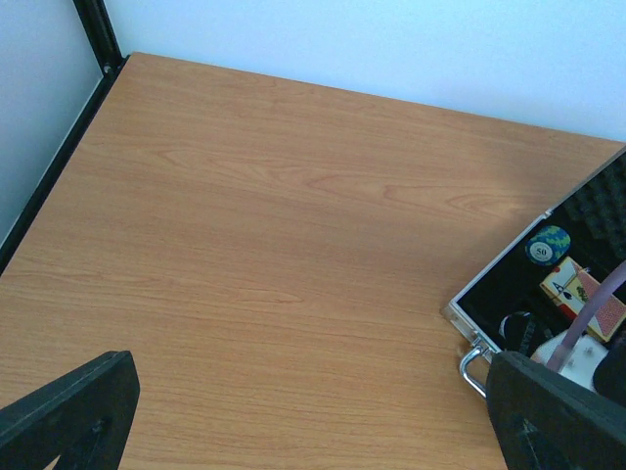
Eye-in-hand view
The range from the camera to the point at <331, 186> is 52.4cm.
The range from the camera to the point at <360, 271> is 46.4cm.
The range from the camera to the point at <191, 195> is 48.7cm.
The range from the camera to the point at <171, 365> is 38.2cm.
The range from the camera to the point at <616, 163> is 39.8cm.
